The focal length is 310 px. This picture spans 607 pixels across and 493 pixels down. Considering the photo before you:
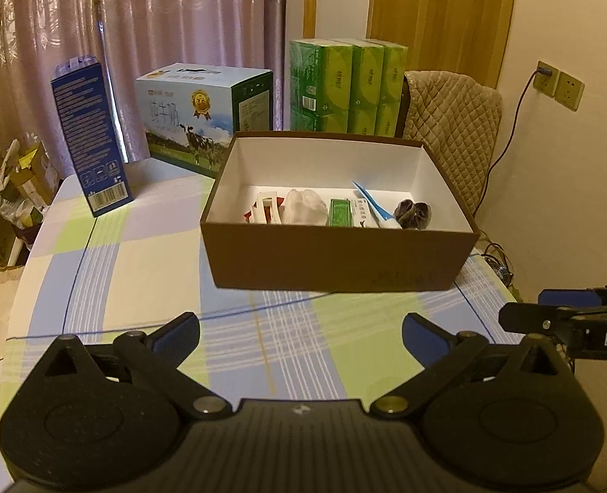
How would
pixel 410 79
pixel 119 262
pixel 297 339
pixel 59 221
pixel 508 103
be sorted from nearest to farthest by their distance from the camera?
1. pixel 297 339
2. pixel 119 262
3. pixel 59 221
4. pixel 410 79
5. pixel 508 103

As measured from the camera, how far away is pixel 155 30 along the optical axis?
3.342ft

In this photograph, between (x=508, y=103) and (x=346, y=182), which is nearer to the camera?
(x=346, y=182)

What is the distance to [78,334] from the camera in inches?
13.34

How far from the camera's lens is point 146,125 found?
0.60 m

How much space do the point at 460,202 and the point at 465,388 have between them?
402 millimetres

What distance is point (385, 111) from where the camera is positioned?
627 millimetres

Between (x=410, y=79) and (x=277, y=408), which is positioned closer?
(x=277, y=408)

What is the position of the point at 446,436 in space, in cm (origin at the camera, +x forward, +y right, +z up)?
(4.8, 2.8, -3.7)

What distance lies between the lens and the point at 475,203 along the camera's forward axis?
0.98 m

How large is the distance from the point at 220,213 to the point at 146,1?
1257mm

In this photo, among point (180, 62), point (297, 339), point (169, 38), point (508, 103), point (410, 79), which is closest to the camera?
point (297, 339)

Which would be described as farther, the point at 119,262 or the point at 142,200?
the point at 142,200

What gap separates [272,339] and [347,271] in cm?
12.6

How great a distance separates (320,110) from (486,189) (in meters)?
0.76

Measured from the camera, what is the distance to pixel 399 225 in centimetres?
49.0

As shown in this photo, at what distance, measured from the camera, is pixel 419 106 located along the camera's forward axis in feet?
2.30

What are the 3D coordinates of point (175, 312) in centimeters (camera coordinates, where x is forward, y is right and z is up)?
(38.5, -17.1, -8.9)

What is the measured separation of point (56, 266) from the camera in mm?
412

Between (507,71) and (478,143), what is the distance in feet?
0.90

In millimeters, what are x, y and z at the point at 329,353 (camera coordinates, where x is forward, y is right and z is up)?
(358, 31, -129)

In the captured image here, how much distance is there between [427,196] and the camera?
20.11 inches

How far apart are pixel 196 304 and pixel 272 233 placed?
15.5 centimetres
